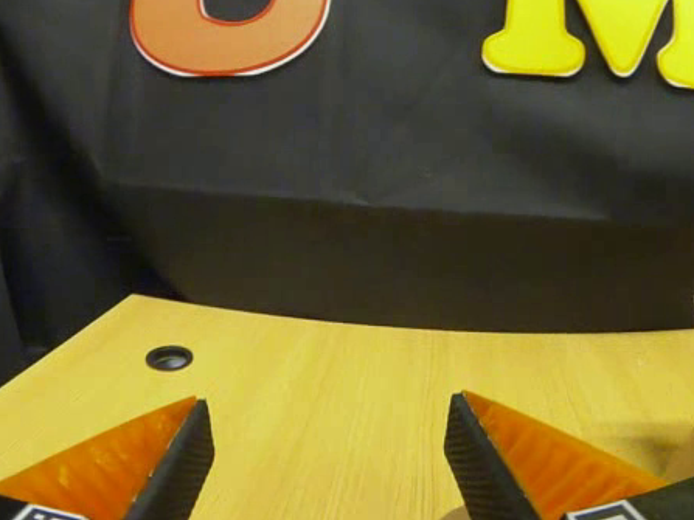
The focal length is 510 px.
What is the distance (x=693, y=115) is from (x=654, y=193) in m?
0.108

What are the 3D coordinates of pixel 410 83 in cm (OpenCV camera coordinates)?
(6.7, -20.6, 47.3)

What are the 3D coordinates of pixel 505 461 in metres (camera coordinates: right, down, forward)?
(0.040, 0.060, 0.112)

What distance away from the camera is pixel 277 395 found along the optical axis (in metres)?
0.413

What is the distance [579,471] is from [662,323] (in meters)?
0.492

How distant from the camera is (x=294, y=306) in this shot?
0.555 metres

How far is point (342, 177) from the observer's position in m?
0.504

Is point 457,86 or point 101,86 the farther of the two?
point 101,86

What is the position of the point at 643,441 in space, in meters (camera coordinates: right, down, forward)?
(0.242, 0.180, 0.329)

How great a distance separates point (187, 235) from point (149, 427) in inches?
17.76

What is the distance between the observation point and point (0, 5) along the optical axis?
46.2 cm

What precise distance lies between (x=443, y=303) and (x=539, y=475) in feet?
1.377

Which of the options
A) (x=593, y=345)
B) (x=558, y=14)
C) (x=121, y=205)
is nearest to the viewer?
(x=558, y=14)

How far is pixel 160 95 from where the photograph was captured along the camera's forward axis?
0.516 m

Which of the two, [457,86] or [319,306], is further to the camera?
[319,306]

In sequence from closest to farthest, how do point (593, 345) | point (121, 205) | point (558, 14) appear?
point (558, 14)
point (593, 345)
point (121, 205)

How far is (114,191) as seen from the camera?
1.821 feet

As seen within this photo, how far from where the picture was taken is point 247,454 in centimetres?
34.0

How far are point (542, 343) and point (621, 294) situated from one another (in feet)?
0.357

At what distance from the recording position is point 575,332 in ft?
1.660

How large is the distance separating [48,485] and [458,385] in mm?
386

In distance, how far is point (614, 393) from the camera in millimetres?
397

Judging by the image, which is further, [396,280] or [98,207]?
[98,207]
